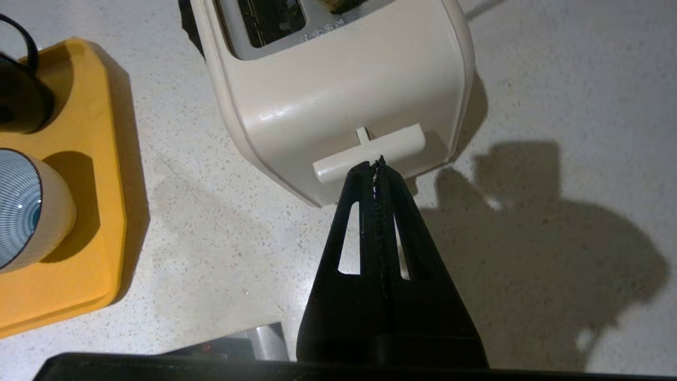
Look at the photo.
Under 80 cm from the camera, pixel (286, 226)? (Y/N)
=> Y
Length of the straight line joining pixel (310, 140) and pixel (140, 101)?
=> 31.4 cm
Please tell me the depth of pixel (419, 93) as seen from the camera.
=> 16.0 cm
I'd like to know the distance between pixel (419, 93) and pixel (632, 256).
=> 24.9 cm
